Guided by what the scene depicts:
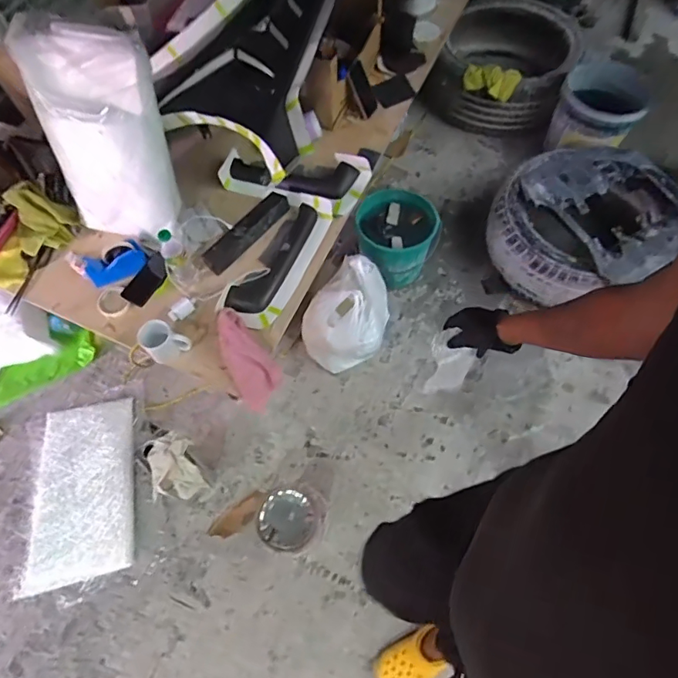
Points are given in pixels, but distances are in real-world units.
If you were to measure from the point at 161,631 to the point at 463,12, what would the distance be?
9.414 feet

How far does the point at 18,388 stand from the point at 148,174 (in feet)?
3.02

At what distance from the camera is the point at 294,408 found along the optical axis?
159.3 cm

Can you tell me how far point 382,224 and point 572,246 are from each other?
0.64 metres

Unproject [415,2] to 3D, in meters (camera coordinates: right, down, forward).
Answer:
(0.322, -1.419, 2.064)

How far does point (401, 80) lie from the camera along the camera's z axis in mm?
1739

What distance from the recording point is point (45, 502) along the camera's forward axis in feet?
4.78

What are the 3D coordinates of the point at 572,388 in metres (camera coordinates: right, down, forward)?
(0.763, 0.161, 1.630)

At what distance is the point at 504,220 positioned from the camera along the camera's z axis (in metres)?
1.74

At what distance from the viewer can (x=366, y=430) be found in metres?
1.58

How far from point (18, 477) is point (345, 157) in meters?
1.40

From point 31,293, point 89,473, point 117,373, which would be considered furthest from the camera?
point 117,373

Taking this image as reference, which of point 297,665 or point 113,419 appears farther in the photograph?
point 113,419

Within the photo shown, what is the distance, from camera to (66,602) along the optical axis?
1336 millimetres

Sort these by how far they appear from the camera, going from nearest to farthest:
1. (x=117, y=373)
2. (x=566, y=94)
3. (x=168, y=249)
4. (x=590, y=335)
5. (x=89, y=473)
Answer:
(x=590, y=335)
(x=168, y=249)
(x=89, y=473)
(x=117, y=373)
(x=566, y=94)

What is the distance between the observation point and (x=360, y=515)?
145.2cm

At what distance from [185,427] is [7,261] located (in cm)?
71.4

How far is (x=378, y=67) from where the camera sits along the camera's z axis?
1.69m

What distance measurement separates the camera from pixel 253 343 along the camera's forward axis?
124.7cm

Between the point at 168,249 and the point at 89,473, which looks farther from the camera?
the point at 89,473

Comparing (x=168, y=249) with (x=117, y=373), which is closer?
(x=168, y=249)

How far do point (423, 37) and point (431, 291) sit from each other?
0.97 metres

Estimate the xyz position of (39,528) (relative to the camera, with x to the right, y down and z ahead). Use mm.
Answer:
(-880, 558, 1426)
